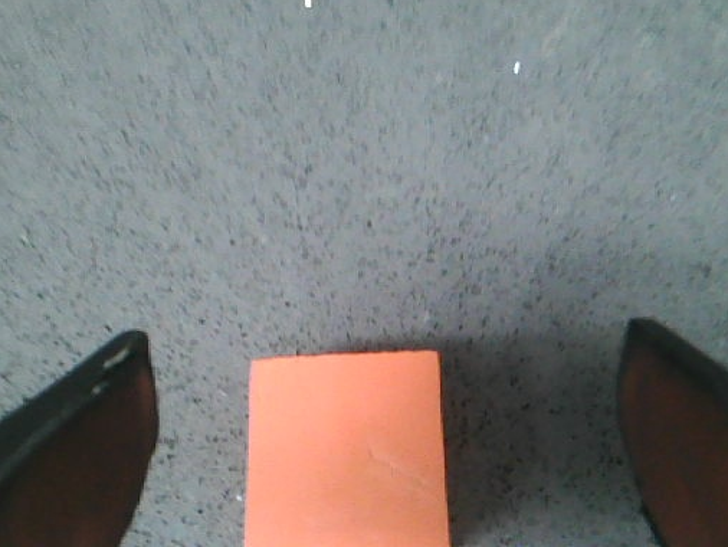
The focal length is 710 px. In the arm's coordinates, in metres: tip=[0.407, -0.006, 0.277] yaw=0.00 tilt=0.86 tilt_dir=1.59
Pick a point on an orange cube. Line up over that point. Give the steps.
Orange cube: pixel (347, 432)
Where the gripper would land: (412, 465)
Gap right in the picture ≈ -0.019 m
Gap up in the picture ≈ 0.010 m
Picture right, in the arm's axes = (cos(yaw), sin(yaw)) = (cos(0.00), sin(0.00)) = (1.000, 0.000)
Picture up, in the arm's axes = (-sin(yaw), cos(yaw)) = (0.000, 1.000)
Move = gap right × picture right + gap up × picture up = -0.019 × (1.000, 0.000) + 0.010 × (0.000, 1.000) = (-0.019, 0.010) m
New position = tip + move = (0.407, -0.006) + (-0.019, 0.010) = (0.388, 0.004) m
Length of the move = √((-0.019)² + 0.010²) = 0.021 m
Lined up before moving (within 0.02 m)? 0.021 ≥ 0.02, so no
